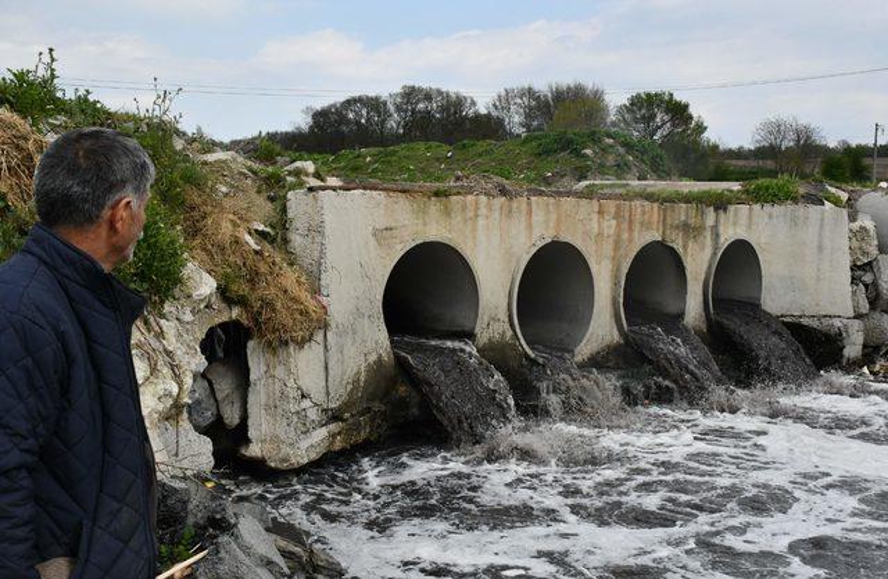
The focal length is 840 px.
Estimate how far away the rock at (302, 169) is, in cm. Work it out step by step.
Endpoints: (285, 166), (315, 171)
True span ≈ 35.0 cm
Span in pixels = √((315 − 285)² + (171 − 166)²) = 30 px
Distance = focal length × true span / span in pixels = 840 × 35.0 / 30 = 980.0 cm
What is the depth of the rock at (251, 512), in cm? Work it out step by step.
Endpoints: (232, 504), (271, 523)
True span ≈ 31.1 cm
Span in pixels = √((271 − 232)² + (523 − 504)²) = 43 px
Distance = focal length × true span / span in pixels = 840 × 31.1 / 43 = 607.5 cm
